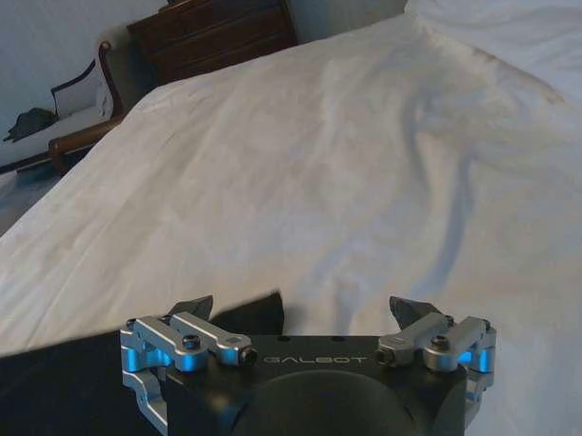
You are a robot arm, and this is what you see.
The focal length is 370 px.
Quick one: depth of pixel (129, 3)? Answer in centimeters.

301.6 cm

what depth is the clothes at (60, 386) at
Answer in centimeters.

36.2 cm

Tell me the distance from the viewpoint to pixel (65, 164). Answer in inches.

65.3 in

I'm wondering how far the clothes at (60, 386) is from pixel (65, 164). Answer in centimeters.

157.4 cm

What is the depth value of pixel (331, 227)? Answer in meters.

0.450 m

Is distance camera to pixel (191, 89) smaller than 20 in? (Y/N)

N

